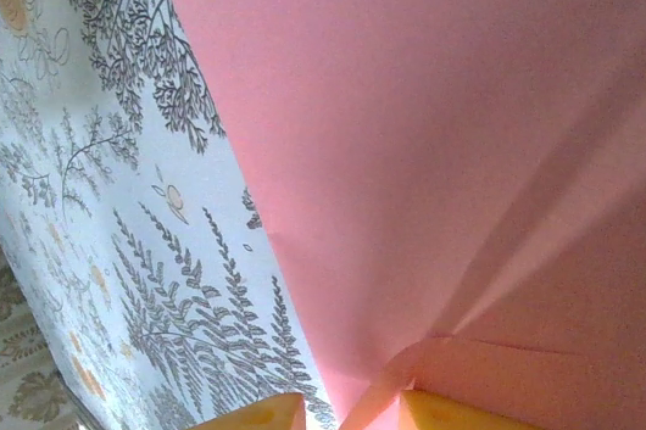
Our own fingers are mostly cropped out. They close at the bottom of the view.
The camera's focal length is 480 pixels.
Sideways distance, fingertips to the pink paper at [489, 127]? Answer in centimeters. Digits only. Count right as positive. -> 1.6
